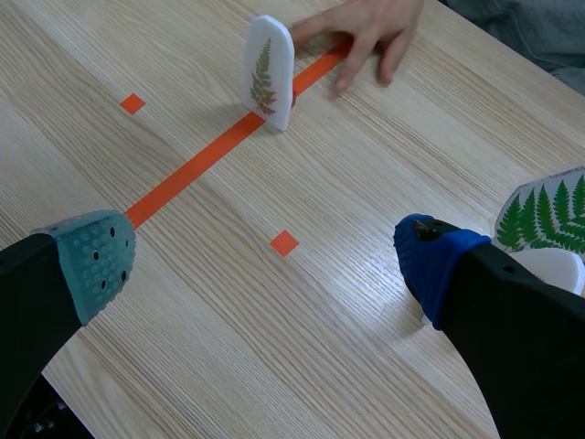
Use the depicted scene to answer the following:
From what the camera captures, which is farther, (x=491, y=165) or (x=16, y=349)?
(x=491, y=165)

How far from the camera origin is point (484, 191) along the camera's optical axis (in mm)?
373

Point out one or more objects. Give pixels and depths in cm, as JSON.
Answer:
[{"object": "leaf card", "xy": [267, 69], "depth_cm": 31.2}]

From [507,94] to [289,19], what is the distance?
0.923ft

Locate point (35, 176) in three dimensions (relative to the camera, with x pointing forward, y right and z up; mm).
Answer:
(332, -248, 38)

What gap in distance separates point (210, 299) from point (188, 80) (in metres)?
0.24

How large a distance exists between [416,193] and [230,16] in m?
0.31

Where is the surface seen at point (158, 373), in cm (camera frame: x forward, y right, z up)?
(28.2, -11.1, -12.4)

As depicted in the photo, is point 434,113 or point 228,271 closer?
point 228,271

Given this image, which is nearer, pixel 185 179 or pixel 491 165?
pixel 185 179

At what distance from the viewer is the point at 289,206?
1.135 feet

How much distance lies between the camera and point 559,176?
263mm

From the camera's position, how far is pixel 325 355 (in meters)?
0.30

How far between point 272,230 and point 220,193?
63 mm

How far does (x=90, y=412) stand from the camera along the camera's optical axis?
0.27 m

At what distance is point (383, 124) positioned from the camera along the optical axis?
39.3cm

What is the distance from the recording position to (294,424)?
27.8 cm

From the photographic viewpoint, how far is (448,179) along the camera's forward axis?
0.37 m
